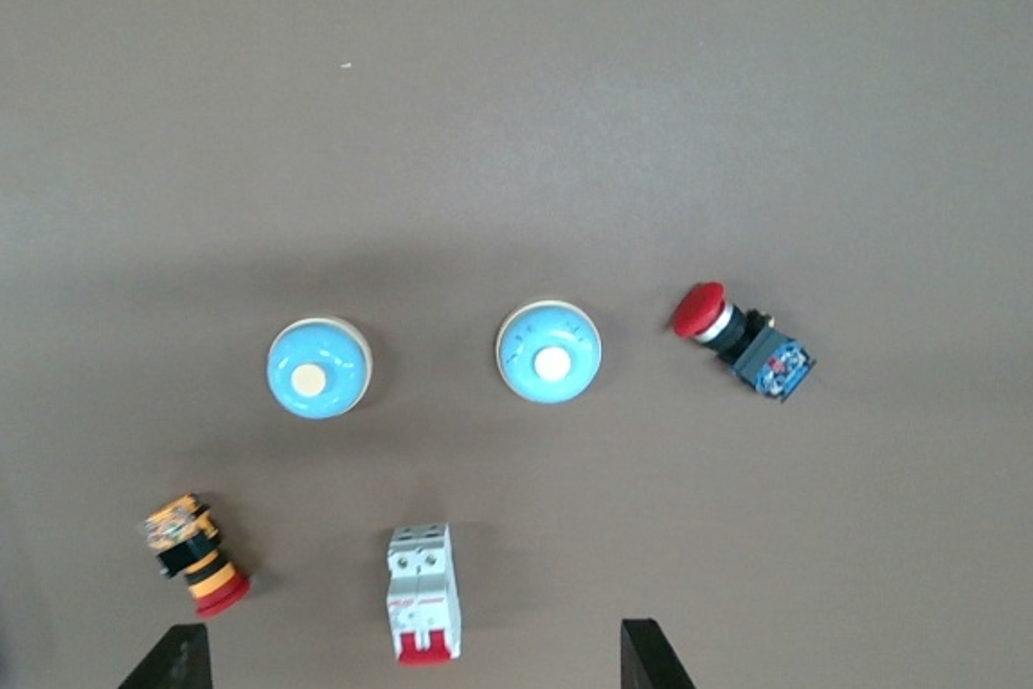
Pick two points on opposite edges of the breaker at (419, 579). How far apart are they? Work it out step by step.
True size ≈ 8.4 cm
Opposite edges: (413, 528), (430, 663)
Size in the image = √((430 − 413)² + (663 − 528)²) = 136 px
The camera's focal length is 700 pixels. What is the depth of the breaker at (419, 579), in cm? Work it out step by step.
Distance from the camera = focal length × true size ÷ size in the image = 700 × 8.4 ÷ 136 = 43.2 cm
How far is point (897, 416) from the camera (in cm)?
43.8
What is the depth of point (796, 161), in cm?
40.4
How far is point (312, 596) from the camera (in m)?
0.482
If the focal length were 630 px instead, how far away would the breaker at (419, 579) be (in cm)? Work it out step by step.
Distance from the camera = focal length × true size ÷ size in the image = 630 × 8.4 ÷ 136 = 38.9 cm
